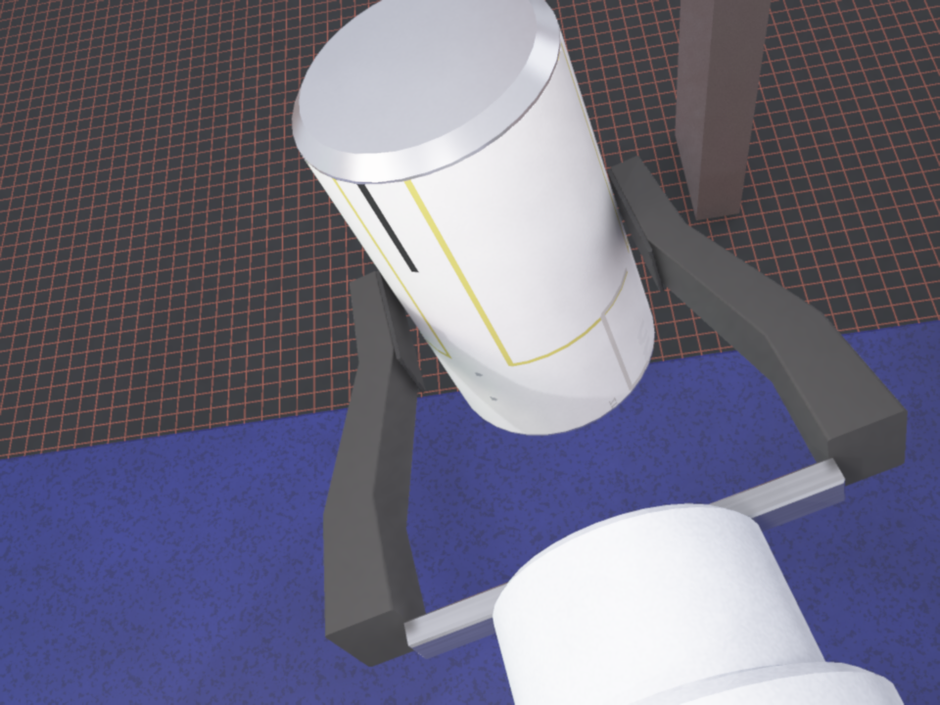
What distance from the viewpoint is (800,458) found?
452mm

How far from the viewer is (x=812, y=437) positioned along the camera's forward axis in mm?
194

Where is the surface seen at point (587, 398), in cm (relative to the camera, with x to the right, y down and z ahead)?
(3.4, 1.3, 27.0)

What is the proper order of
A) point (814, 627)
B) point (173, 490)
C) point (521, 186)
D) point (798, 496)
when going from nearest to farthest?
point (798, 496), point (521, 186), point (814, 627), point (173, 490)

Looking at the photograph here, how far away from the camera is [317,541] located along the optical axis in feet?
1.55

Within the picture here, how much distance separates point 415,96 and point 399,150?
1.6 cm

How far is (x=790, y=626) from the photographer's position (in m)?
0.16

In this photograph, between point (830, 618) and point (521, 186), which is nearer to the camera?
point (521, 186)

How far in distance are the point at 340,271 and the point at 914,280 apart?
2.906ft

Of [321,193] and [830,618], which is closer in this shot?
[830,618]

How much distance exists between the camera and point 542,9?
0.682ft

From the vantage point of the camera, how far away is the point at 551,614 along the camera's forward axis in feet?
0.54

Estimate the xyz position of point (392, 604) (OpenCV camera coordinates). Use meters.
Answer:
(-0.016, 0.052, 0.193)

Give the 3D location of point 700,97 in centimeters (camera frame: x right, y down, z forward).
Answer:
(31.5, -34.9, 127.0)

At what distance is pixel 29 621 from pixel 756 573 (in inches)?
16.94

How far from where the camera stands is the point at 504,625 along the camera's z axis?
17.7cm

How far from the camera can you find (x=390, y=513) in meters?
0.22

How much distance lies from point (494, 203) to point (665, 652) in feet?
0.33

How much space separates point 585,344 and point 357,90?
3.57 inches

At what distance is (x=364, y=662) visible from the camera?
20.9cm

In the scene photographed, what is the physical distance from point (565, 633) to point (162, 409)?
140.7 centimetres

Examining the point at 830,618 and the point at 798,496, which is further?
the point at 830,618

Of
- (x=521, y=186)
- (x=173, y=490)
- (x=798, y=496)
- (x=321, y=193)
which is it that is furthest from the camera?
(x=321, y=193)
